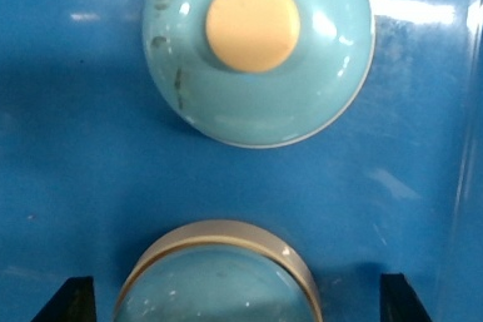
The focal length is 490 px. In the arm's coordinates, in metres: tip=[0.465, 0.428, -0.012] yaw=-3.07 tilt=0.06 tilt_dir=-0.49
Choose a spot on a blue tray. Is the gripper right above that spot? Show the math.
Blue tray: pixel (31, 161)
Going straight down, the gripper lands at: (237, 283)
Offset right in the picture: about -0.063 m
Offset up in the picture: about 0.044 m
Picture right, in the arm's axes = (cos(yaw), sin(yaw)) = (cos(-3.07), sin(-3.07)) = (-0.997, -0.072)
Picture up, in the arm's axes = (-sin(yaw), cos(yaw)) = (0.072, -0.997)
Move = offset right * picture right + offset up * picture up = -0.063 * (-0.997, -0.072) + 0.044 * (0.072, -0.997) = (0.066, -0.039) m
Target = tip + move = (0.465, 0.428) + (0.066, -0.039) = (0.531, 0.389) m
Length of the move = sqrt(0.066^2 + (-0.039)^2) = 0.077 m
Lined up (within 0.02 m)? 0.077 >= 0.02, so no
